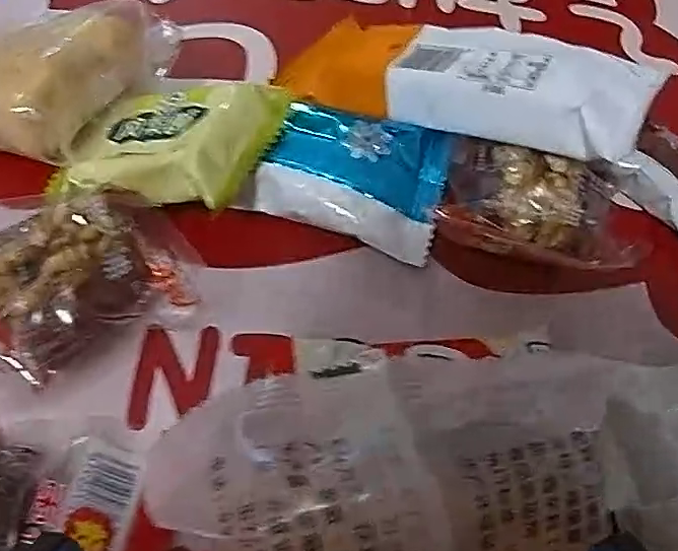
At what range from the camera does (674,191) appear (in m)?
0.202

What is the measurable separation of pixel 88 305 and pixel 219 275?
1.68 inches

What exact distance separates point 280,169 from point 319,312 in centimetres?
4.4

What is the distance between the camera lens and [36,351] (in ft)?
0.492

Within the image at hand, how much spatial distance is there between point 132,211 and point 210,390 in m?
0.056

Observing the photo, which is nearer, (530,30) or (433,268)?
(433,268)

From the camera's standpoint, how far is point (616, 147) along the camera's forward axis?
15.5 centimetres

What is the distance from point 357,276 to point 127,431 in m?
0.081

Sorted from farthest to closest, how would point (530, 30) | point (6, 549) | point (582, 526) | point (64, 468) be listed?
point (530, 30) > point (64, 468) > point (6, 549) > point (582, 526)

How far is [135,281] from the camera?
16.7 cm

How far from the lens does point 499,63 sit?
181mm

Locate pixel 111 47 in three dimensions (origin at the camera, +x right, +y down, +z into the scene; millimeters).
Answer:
(-74, -78, 188)

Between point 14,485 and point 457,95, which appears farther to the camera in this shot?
point 457,95

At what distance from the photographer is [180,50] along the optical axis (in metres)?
0.236

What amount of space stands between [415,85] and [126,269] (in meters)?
0.104

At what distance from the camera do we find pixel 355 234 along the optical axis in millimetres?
184

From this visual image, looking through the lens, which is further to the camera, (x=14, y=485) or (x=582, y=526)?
(x=14, y=485)

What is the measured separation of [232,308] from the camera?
180mm

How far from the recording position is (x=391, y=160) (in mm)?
188

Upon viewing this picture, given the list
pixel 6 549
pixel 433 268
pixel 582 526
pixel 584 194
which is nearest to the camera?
pixel 582 526

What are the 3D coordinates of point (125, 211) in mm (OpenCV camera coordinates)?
(-60, -19, 169)

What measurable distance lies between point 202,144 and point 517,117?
3.52 inches

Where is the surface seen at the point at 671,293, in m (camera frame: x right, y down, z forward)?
(0.116, 0.003, 0.197)
